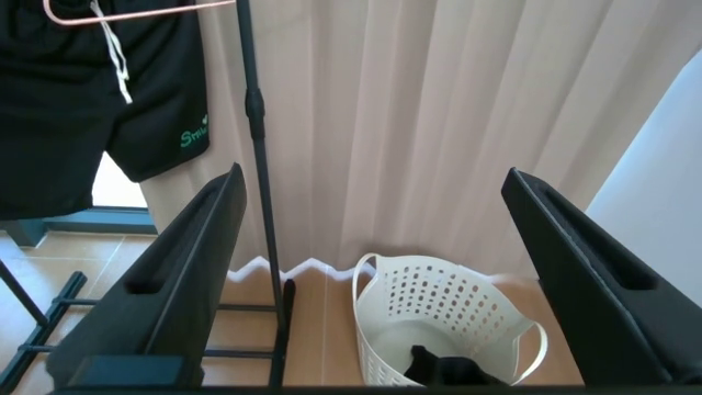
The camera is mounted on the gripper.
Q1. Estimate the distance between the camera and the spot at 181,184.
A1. The depth is 111.0 cm.

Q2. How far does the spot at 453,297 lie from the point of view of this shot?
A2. Its depth is about 110.2 cm.

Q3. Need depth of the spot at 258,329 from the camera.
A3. I'd estimate 119.2 cm.

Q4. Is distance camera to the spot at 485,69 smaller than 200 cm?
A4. Yes.

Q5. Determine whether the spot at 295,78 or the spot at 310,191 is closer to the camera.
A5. Pretty sure it's the spot at 295,78.

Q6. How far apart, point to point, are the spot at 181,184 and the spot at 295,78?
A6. Close to 52.0 cm.

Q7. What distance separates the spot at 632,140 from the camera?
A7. Its depth is about 97.0 cm.

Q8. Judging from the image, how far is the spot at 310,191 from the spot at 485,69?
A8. 62.7 cm

